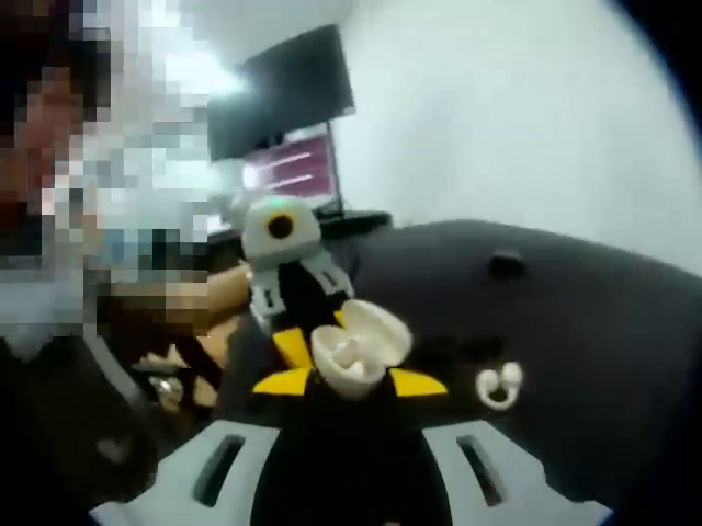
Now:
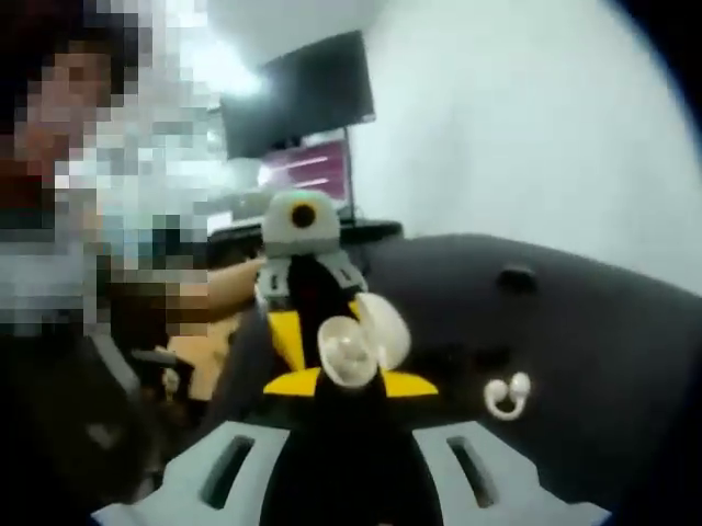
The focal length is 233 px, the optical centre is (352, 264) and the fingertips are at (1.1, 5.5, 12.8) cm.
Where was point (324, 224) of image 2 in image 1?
[302, 232]
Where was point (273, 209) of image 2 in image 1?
[250, 223]
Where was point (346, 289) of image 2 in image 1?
[331, 296]
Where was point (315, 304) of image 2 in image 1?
[302, 305]
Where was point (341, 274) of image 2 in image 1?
[326, 280]
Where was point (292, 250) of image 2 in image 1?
[273, 260]
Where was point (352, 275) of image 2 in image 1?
[338, 280]
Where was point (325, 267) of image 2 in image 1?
[310, 273]
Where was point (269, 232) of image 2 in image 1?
[249, 246]
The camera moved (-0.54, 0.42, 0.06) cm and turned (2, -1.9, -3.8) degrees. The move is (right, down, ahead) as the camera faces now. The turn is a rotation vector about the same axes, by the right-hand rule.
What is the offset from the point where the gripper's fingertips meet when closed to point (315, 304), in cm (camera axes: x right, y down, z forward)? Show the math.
In image 1: (302, 305)
Lens distortion: small
Without the rotation = (302, 305) rotated by (-2, 1.9, 3.8) degrees = (307, 310)
Parallax in x = 307 − 315 = -8 px, too small to triangulate
Estimated depth ≈ 18.6 cm
Right of the camera = (x − centre x) × depth ÷ focal length = (315 − 352) × 18.6 ÷ 233 = -3.0 cm
Down from the camera = (y − centre y) × depth ÷ focal length = (304 − 264) × 18.6 ÷ 233 = 3.2 cm
Offset = (right, down, depth) − fingertips = (-3.0, 3.2, 18.6) − (1.1, 5.5, 12.8) = (-4.1, -2.3, 5.8) cm
Between the fingers? no
